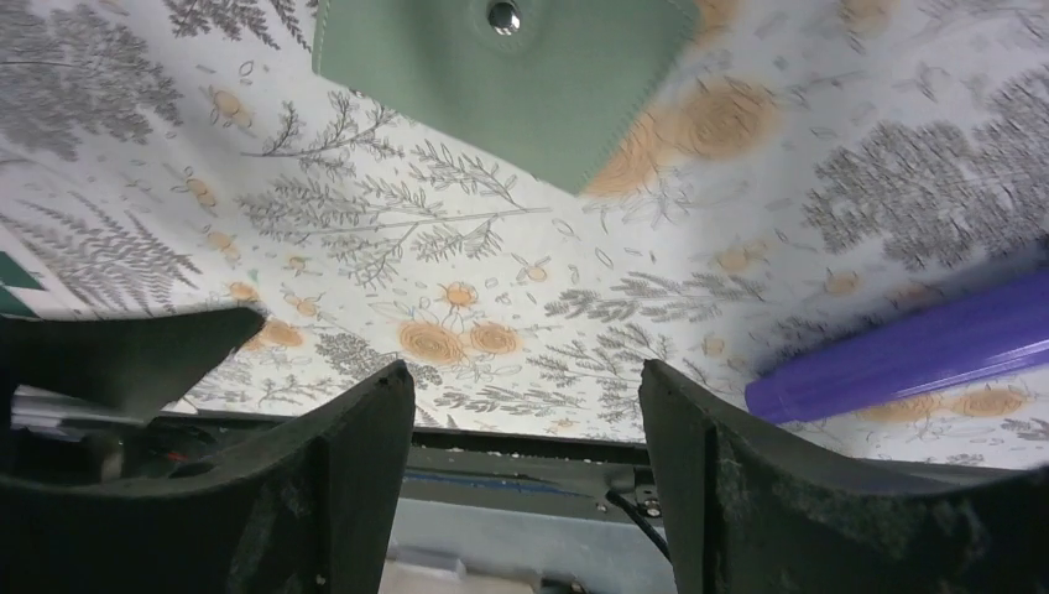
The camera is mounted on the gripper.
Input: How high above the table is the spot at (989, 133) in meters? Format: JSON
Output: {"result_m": 0.000}
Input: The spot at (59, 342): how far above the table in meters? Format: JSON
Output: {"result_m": 0.090}
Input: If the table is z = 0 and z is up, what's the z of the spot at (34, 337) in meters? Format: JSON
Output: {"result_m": 0.092}
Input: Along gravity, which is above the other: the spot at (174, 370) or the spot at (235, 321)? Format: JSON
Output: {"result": "spot at (174, 370)"}
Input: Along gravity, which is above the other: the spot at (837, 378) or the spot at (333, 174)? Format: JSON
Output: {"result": "spot at (837, 378)"}
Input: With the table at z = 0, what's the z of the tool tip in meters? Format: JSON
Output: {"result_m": 0.095}
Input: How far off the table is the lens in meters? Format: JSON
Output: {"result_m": 0.176}
